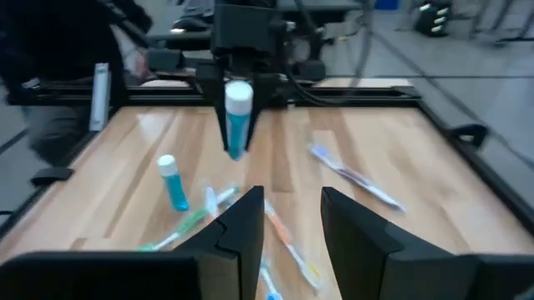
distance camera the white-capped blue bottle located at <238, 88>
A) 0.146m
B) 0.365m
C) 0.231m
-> C)
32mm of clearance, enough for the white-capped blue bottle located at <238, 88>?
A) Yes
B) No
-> A)
